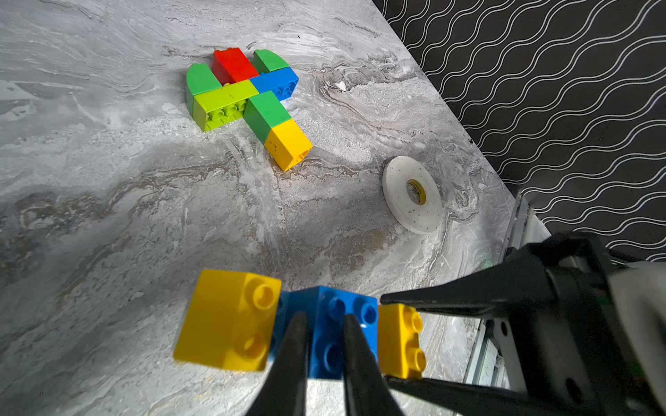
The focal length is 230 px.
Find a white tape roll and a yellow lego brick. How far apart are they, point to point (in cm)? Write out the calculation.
White tape roll: pixel (419, 215), depth: about 34.9 cm
Yellow lego brick: pixel (230, 319), depth: about 9.0 cm
Offset in the image plane: about 17.7 cm
Depth offset = 34.9 - 9.0 = 25.9 cm
Straight-line distance = sqrt(offset in the image plane^2 + depth offset^2) = sqrt(17.7^2 + 25.9^2) = 31.4 cm
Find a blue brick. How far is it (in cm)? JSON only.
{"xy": [327, 304], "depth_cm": 9.6}
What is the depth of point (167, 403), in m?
0.16
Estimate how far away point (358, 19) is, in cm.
49.9
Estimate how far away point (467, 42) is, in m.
0.53
